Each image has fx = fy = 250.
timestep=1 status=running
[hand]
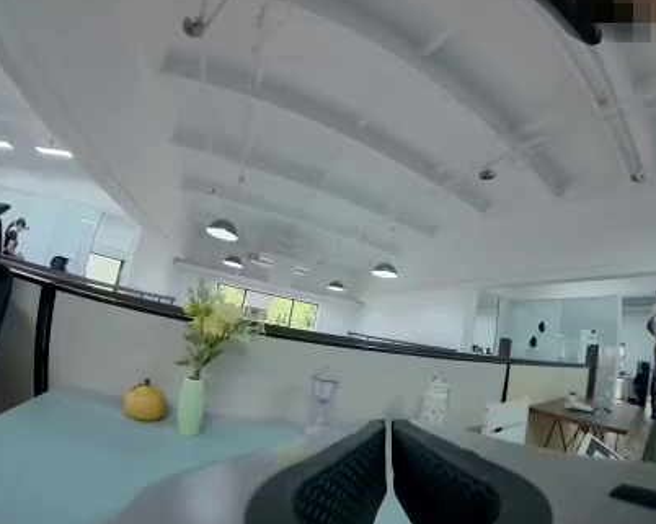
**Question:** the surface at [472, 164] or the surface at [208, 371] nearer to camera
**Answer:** the surface at [208, 371]

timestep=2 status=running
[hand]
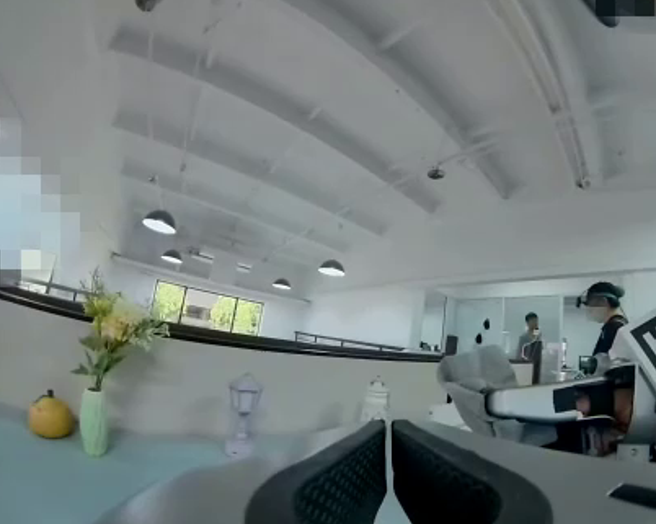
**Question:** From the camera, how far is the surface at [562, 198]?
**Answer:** roughly 8.4 feet

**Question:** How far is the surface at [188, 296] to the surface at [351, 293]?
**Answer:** roughly 11.9 feet

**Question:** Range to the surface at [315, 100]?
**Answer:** roughly 9.5 feet

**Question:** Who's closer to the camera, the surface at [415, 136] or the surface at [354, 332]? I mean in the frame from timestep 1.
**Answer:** the surface at [415, 136]

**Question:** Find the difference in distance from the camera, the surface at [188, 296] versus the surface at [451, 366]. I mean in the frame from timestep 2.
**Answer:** roughly 16.5 feet

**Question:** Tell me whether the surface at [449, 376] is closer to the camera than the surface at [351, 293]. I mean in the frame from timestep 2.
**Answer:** yes

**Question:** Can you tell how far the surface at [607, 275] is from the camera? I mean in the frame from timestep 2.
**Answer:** roughly 6.4 feet

